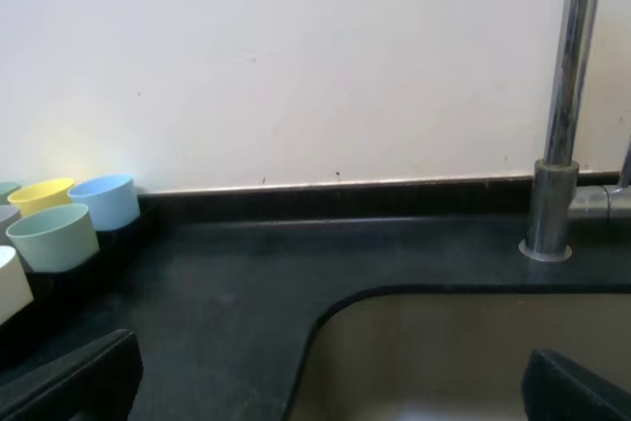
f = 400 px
fingertips to the faucet along approach axis (cm): 25
the green cup near x=52, y=236 z distance from camera (cm): 39
the green cup near x=52, y=236 sideways correction (cm): 28 left
